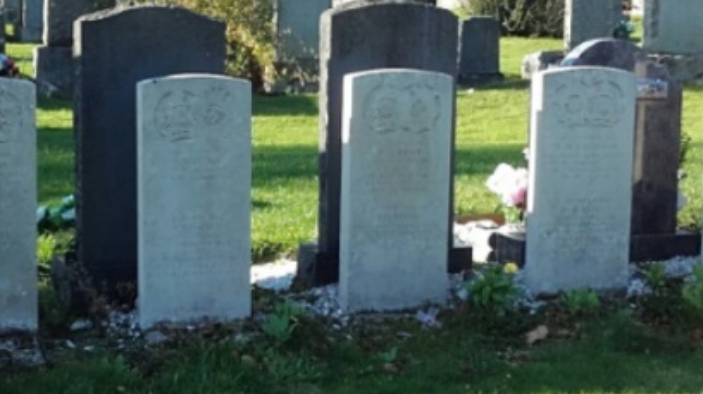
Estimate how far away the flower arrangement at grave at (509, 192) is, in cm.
828.1
